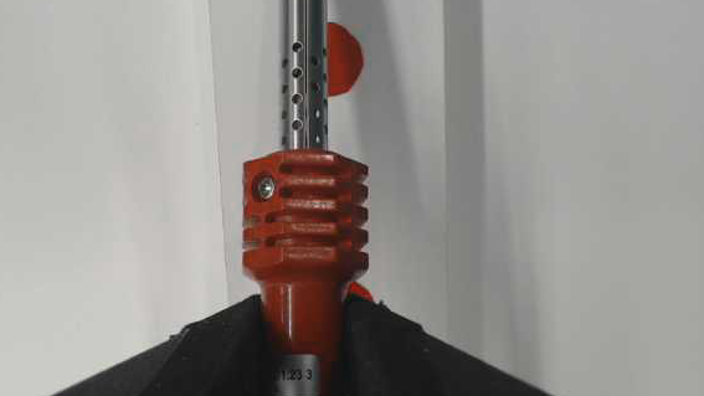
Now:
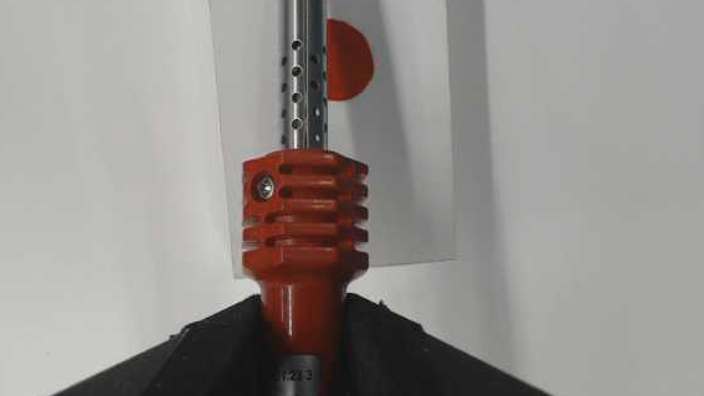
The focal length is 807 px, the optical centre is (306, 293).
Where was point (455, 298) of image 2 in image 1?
out of view
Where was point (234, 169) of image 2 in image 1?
out of view
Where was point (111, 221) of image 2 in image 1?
out of view
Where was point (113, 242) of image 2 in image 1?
out of view
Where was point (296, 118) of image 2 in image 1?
moved
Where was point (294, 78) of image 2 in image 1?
moved
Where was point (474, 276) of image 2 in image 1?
out of view
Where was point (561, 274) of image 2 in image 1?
out of view
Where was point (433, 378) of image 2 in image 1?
on the gripper
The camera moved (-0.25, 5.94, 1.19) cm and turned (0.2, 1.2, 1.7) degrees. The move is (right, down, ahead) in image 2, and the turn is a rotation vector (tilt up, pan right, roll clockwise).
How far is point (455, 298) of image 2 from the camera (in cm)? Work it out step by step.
Match in image 1: out of view, so can't triangulate
Depth ~ 21.3 cm
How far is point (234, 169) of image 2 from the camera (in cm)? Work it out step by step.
Match in image 1: out of view, so can't triangulate
Depth ~ 19.6 cm
